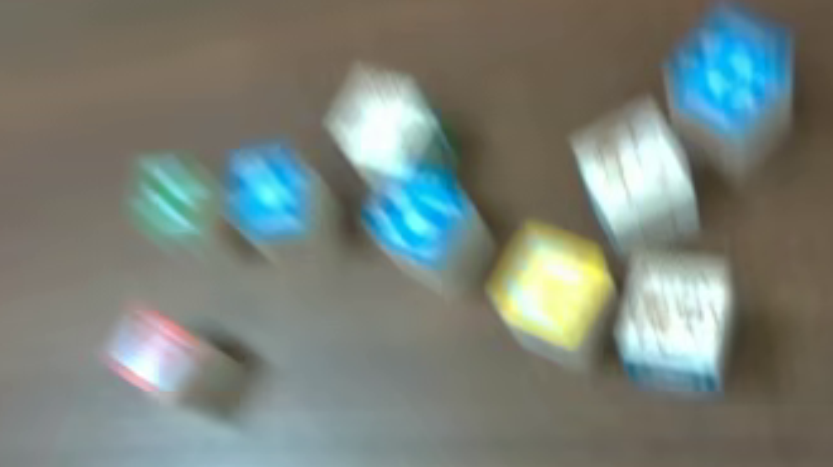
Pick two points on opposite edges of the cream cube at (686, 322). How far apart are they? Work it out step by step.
Physical span ≈ 3.4 cm
Endpoints: (620, 317), (730, 326)
Span in pixels = √((730 - 620)² + (326 - 317)²) = 110 px
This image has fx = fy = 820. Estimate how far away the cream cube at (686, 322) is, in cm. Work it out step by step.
Distance = focal length × physical span / span in pixels = 820 × 3.4 / 110 = 25.3 cm
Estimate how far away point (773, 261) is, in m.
0.283
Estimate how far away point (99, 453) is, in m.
0.370
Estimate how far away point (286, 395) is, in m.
0.342
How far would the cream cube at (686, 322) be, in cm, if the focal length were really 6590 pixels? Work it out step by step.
Distance = focal length × physical span / span in pixels = 6590 × 3.4 / 110 = 203.7 cm
